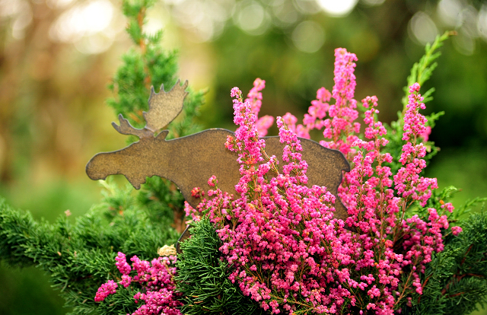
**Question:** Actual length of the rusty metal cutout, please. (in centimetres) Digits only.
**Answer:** 18.7

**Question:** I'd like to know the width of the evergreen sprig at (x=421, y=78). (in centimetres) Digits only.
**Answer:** 3.7

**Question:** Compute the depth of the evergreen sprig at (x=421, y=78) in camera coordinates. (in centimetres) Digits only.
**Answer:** 38.0

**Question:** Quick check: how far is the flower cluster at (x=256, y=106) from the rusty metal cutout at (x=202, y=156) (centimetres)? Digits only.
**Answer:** 5.7

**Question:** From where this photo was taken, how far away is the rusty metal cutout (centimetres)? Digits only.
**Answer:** 33.0

